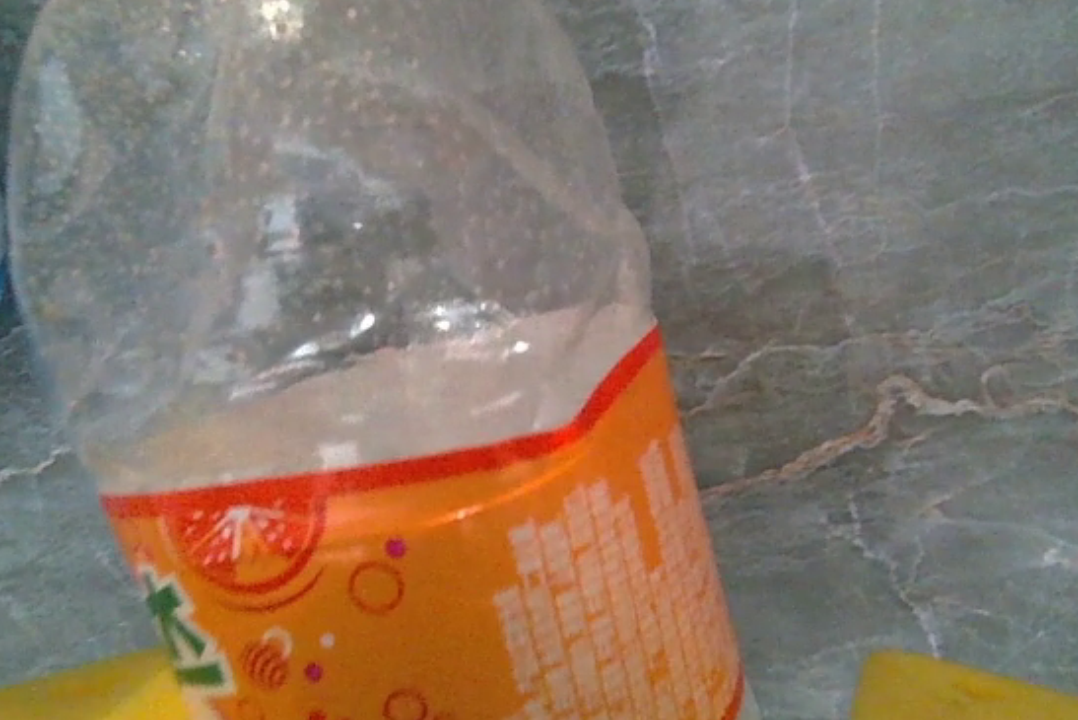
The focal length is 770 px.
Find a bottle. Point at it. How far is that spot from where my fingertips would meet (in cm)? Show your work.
Where the fingertips would meet: pixel (535, 684), depth ≈ 9.3 cm
Bottle: pixel (241, 352), depth ≈ 6.2 cm
Ahead = object depth - fingertip depth = 6.2 - 9.3 = -3.1 cm
Right of the fingertips ≈ -2.4 cm
Down from the fingertips ≈ -3.9 cm
Distance = √(ahead² + right² + down²) = √((-3.1)² + (-2.4)² + (-3.9)²) = 5.5 cm
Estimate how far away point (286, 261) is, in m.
0.06
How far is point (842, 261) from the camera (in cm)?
10.1
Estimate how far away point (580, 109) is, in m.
0.09
